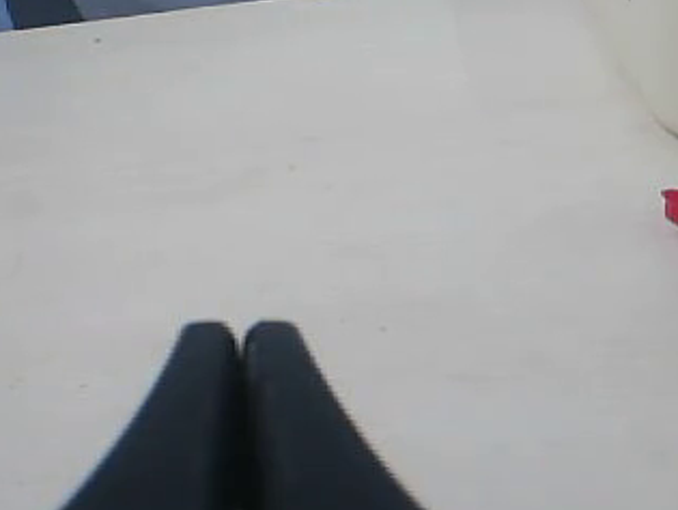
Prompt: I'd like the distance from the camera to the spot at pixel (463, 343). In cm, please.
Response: 40.6

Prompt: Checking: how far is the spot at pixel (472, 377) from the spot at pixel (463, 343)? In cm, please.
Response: 1.8

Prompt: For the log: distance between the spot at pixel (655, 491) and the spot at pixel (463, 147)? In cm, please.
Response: 20.7

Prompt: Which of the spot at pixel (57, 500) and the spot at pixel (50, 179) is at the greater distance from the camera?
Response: spot at pixel (50, 179)

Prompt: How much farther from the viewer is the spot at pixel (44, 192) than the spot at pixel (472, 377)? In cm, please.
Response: 13.0

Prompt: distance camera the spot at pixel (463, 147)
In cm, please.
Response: 51.1

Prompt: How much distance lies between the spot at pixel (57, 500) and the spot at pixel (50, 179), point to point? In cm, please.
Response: 20.9

